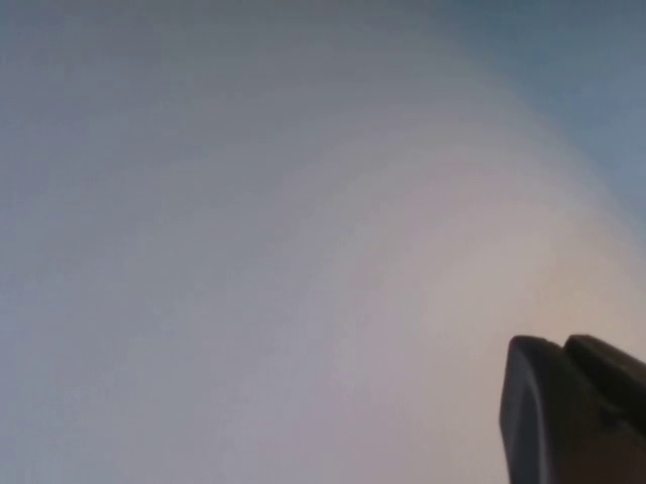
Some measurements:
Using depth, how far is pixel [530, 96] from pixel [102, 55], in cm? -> around 31 centimetres
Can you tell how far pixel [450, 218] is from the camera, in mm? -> around 421 millimetres
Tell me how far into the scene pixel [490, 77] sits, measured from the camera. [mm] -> around 468 millimetres
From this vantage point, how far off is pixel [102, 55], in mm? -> around 372 millimetres
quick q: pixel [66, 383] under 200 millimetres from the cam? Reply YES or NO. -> NO
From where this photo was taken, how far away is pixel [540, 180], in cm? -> around 46 centimetres
